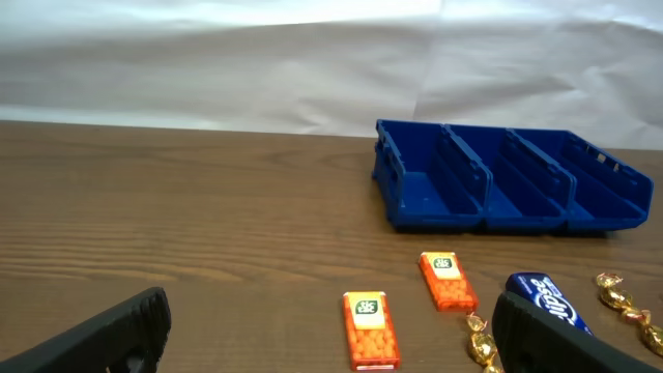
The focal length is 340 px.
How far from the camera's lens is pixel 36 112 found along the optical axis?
579mm

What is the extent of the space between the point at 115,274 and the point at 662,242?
0.632 metres

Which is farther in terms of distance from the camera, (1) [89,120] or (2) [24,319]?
(1) [89,120]

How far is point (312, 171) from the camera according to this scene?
0.509 meters

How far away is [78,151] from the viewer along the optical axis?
0.502 metres

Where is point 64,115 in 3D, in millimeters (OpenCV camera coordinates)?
(-455, -126, 584)

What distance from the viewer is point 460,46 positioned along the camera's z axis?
0.545 meters

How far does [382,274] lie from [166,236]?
233mm

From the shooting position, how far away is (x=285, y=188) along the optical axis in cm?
46.2

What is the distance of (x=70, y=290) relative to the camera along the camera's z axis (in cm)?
29.3

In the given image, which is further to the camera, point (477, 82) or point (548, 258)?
point (477, 82)

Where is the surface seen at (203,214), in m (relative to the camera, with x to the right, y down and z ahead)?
(-0.143, 0.033, 0.398)

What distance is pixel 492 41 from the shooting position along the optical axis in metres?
0.544

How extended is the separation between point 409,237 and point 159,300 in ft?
1.085

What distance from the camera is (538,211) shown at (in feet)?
1.357

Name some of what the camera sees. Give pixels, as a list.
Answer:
- blue tray (497, 187)

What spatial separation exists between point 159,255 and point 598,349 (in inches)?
13.83

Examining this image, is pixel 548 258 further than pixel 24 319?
Yes
